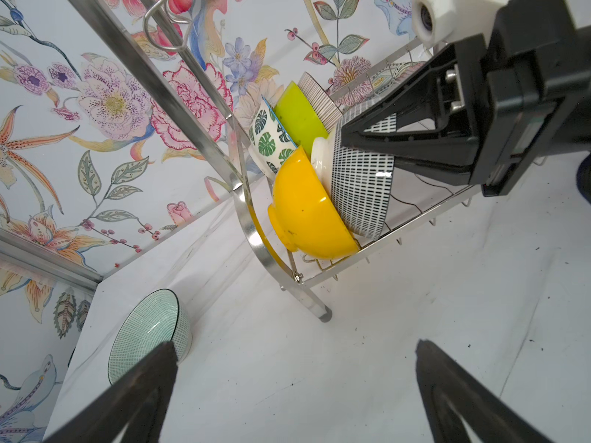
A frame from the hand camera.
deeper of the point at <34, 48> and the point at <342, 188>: the point at <34, 48>
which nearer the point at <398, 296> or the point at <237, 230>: the point at <398, 296>
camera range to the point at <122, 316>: 46 cm
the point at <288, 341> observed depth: 29 cm
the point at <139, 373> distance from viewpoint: 8 cm
